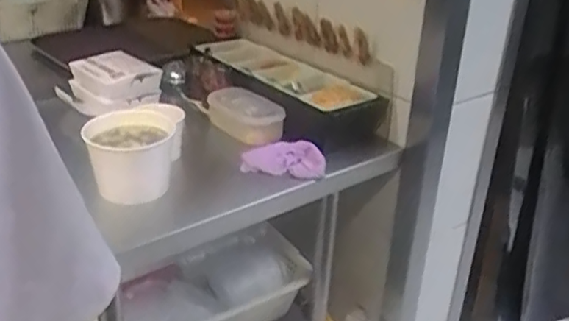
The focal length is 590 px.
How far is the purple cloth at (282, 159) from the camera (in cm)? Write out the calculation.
Edges: (241, 155), (326, 165)
Real size: about 15.5 cm
Size in pixels = sqrt((326 - 241)^2 + (165 - 155)^2) = 86 px
Distance = focal length * real size / size in pixels = 590 * 15.5 / 86 = 106.3 cm
